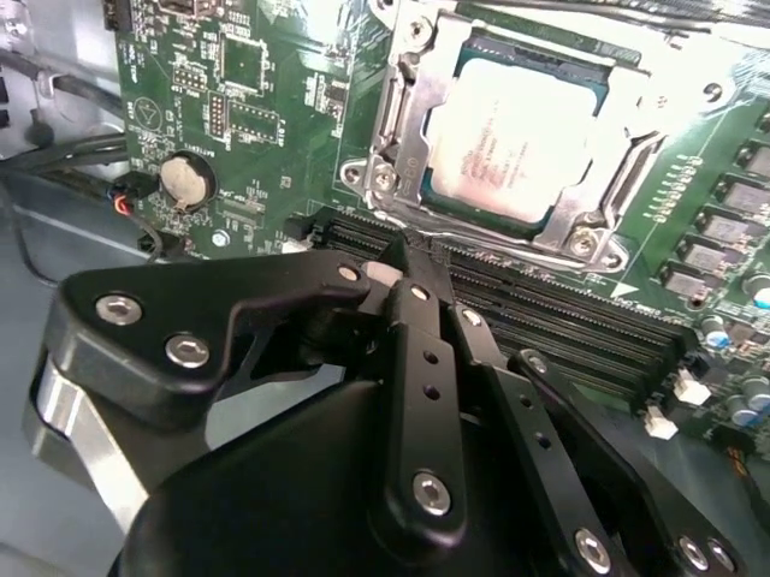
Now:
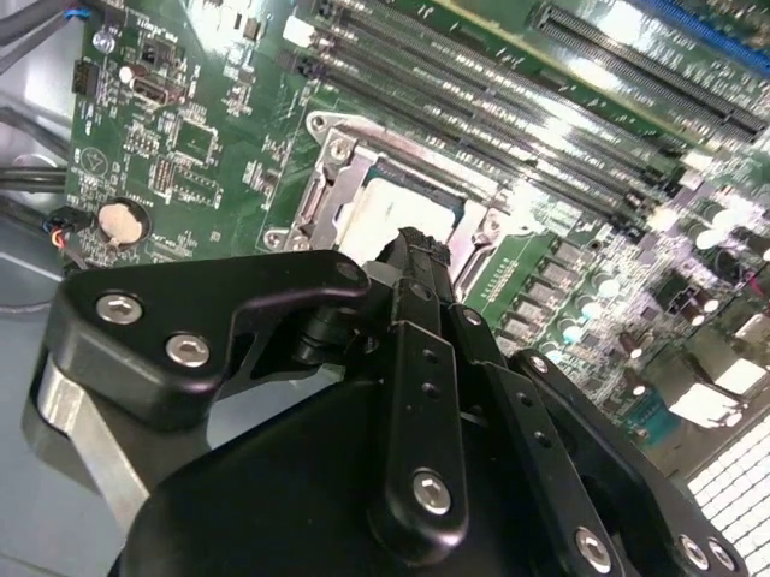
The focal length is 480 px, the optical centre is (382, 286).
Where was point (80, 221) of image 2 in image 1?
[143, 185]
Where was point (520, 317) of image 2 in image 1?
[709, 243]
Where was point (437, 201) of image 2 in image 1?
[566, 79]
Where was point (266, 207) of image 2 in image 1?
[338, 133]
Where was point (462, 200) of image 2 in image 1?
[606, 70]
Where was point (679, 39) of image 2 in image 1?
out of view
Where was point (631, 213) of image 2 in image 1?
out of view
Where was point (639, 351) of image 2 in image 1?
out of view
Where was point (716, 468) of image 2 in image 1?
out of view
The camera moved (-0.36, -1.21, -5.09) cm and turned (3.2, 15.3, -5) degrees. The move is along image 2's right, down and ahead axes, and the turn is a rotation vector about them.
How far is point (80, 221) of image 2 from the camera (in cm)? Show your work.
Same point in image 1: (143, 185)
Lens distortion: small
Corrected for the turn = (143, 185) rotated by (-3.2, -15.3, 5) degrees = (-30, 166)
Parallax in x = -30 − 80 = -110 px
Pixels from centre = -30 − 382 = -412 px
Depth = (focal length × move right − pixels from centre × move ahead) ÷ parallax = (480 × (-0.36) − (-412) × (-5.09)) ÷ (-110) = (-172.8 − 2097.08) ÷ (-110) = -2269.88 ÷ (-110) = 20.6 cm
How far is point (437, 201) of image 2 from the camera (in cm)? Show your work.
Same point in image 1: (566, 79)
Lens distortion: small
Corrected for the turn = (566, 79) rotated by (-3.2, -15.3, 5) degrees = (442, 132)
Parallax in y = 132 − 201 = -69 px
Pixels from centre = 132 − 286 = -154 px
Depth = (focal length × move down − pixels from centre × move ahead) ÷ parallax = (480 × (-1.21) − (-154) × (-5.09)) ÷ (-69) = (-580.8 − 783.86) ÷ (-69) = -1364.66 ÷ (-69) = 19.8 cm
